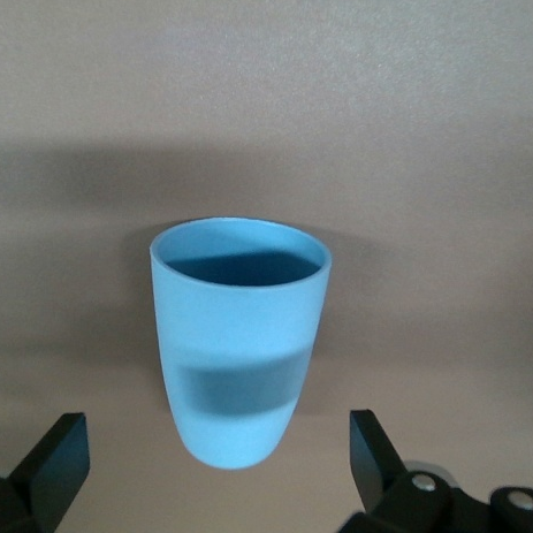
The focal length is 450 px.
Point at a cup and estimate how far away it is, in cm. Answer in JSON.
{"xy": [216, 372], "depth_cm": 19.0}
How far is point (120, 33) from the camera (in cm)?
19.9
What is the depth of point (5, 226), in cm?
22.7
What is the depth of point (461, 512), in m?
0.099
